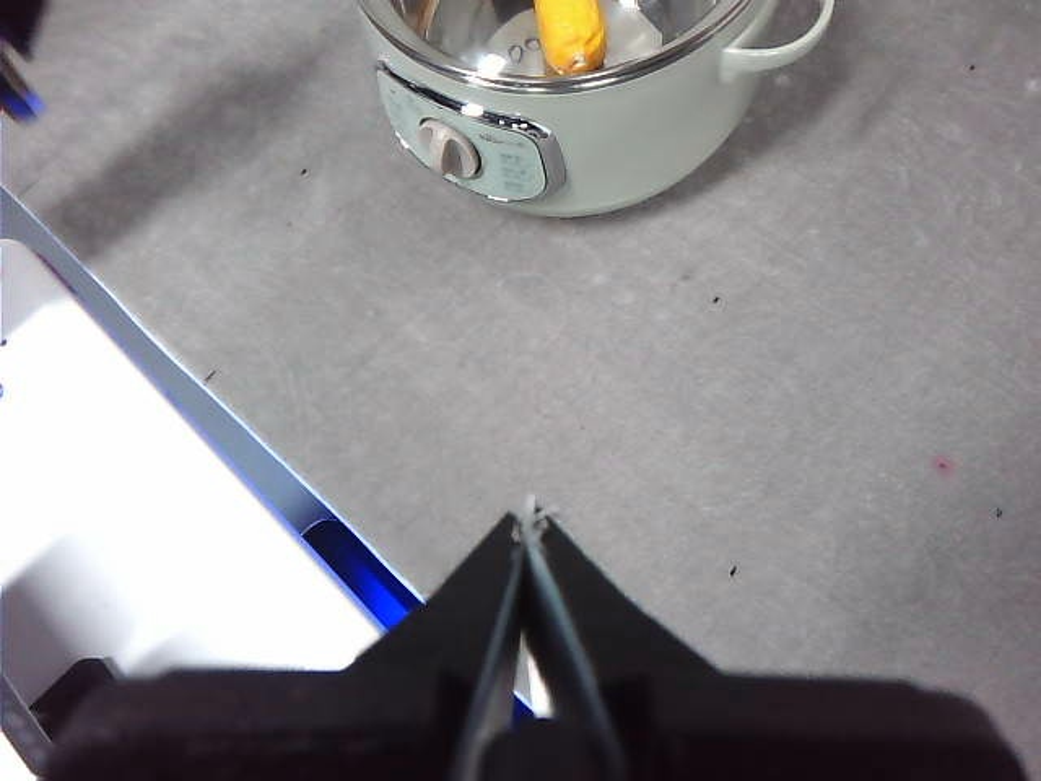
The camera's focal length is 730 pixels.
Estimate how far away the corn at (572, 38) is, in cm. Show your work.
True span ≈ 4.0 cm
Opposite edges: (539, 38), (605, 38)
Span in the image = 605 − 539 = 66 px
Distance from the camera = focal length × true span ÷ span in the image = 730 × 4.0 ÷ 66 = 44.2 cm
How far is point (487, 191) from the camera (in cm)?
43.7
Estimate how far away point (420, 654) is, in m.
0.081
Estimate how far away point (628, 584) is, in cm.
41.2
